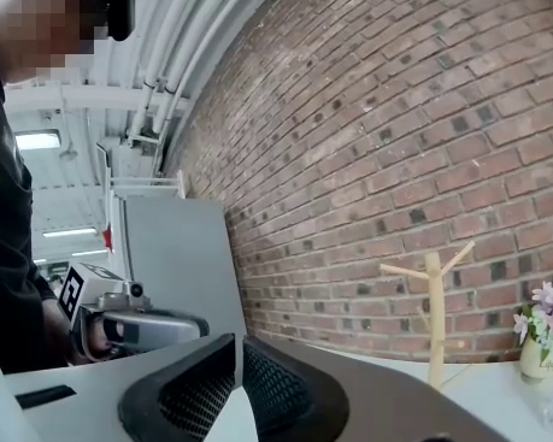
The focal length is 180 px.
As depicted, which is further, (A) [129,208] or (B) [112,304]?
(A) [129,208]

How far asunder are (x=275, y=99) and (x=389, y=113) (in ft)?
1.626

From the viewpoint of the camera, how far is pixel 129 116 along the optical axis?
148.8cm

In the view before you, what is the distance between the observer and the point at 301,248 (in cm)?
70.2

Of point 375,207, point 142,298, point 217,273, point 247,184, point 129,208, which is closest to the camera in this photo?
point 142,298

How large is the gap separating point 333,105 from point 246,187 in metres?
0.535

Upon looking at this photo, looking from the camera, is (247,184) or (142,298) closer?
(142,298)

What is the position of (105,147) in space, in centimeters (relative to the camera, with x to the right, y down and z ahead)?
(-180.5, -89.0, 142.5)

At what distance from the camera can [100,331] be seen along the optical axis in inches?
3.98

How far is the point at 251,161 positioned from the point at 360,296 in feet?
2.450

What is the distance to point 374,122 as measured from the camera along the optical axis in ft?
1.679

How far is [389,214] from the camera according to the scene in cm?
49.5

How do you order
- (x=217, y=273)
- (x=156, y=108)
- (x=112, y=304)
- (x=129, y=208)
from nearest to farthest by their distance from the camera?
1. (x=112, y=304)
2. (x=129, y=208)
3. (x=217, y=273)
4. (x=156, y=108)

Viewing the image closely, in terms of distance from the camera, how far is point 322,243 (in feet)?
2.112

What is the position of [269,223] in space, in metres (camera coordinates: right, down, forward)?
(-0.031, 0.010, 0.820)

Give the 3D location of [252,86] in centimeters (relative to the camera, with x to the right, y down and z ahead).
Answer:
(-9.8, -71.6, 86.7)

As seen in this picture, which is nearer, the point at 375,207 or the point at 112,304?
the point at 112,304

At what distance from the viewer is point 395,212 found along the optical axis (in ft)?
1.590

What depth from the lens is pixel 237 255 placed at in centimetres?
99.4

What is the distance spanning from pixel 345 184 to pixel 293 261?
0.348 m

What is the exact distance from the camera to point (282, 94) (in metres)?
0.742

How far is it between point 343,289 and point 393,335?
21.1cm

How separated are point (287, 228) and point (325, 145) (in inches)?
13.44
